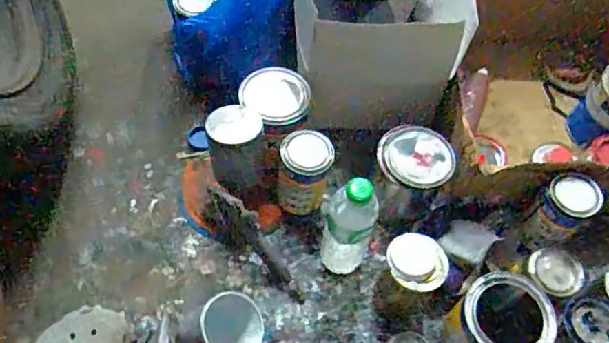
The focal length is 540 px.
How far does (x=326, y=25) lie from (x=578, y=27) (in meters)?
0.46

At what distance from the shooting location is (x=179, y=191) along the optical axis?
855mm

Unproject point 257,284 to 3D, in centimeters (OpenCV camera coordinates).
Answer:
(-6.8, 16.4, 78.3)

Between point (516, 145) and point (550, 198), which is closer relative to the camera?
point (550, 198)

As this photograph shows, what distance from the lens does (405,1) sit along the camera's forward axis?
926 millimetres

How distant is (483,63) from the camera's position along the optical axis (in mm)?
943

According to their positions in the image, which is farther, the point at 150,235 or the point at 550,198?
the point at 150,235

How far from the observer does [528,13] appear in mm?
897

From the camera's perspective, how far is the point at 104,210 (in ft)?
2.79

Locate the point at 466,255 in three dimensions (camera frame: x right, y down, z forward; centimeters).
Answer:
(21.8, 11.4, 73.1)

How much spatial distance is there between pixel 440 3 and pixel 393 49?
0.734 ft

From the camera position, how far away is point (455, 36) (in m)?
0.74

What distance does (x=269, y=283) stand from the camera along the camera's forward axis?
0.78 meters

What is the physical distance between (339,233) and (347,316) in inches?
6.74

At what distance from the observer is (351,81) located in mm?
791

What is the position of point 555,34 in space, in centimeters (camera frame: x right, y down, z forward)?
(42.2, -23.1, 91.0)

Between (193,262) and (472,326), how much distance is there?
40.0 centimetres

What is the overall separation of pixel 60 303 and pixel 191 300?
0.18 meters

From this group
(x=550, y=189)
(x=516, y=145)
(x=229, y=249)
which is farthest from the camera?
(x=516, y=145)

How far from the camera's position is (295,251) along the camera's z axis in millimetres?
817

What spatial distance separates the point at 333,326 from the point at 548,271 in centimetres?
30.6

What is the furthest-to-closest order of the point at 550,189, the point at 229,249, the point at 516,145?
the point at 516,145 > the point at 229,249 > the point at 550,189
